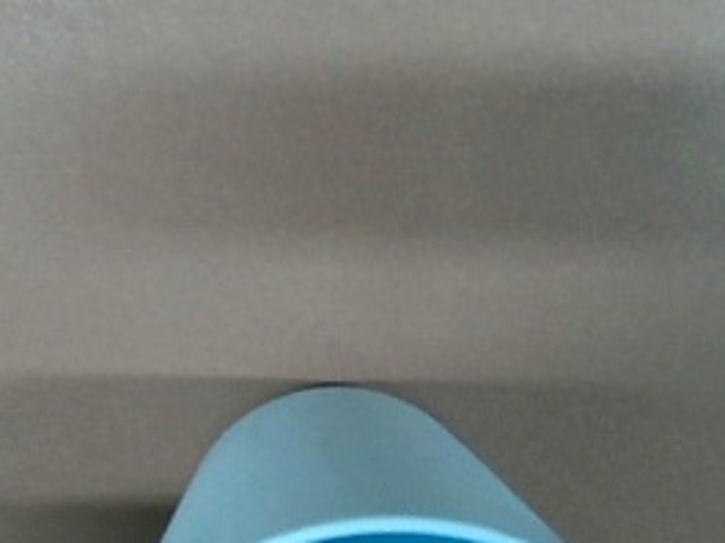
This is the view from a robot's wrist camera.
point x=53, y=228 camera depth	7.6 inches
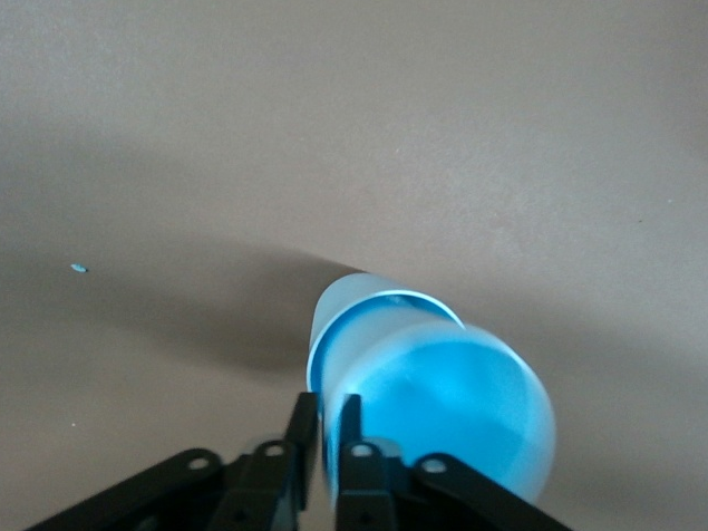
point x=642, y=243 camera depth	11.2 inches
